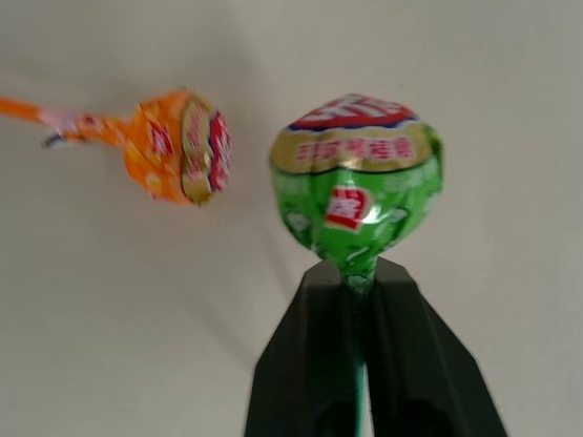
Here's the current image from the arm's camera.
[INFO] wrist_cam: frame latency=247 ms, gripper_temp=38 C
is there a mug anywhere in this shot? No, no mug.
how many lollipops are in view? Two.
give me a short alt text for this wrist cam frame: A green-wrapped lollipop at the dark gripper jaws, with an orange-wrapped one lying on a pale surface nearby.
the green lollipop at pixel (x=355, y=188) how wide
No need to be exact. 30 mm
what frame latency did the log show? The log shows a frame latency of 247 ms.
